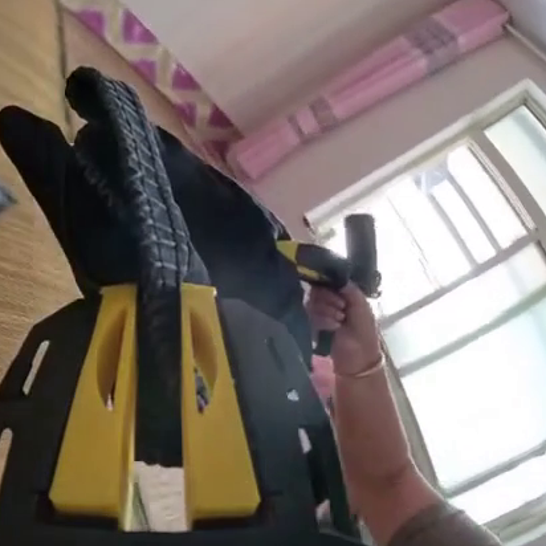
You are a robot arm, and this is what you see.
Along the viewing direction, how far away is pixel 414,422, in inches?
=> ~82.6 in
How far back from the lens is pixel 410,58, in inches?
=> ~90.1 in
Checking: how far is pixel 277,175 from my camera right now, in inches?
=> ~102.8 in
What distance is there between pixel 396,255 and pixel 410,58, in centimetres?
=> ~131.6 cm
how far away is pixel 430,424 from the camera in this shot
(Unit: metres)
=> ~2.111 m
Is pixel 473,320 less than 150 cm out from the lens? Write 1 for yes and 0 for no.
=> 0
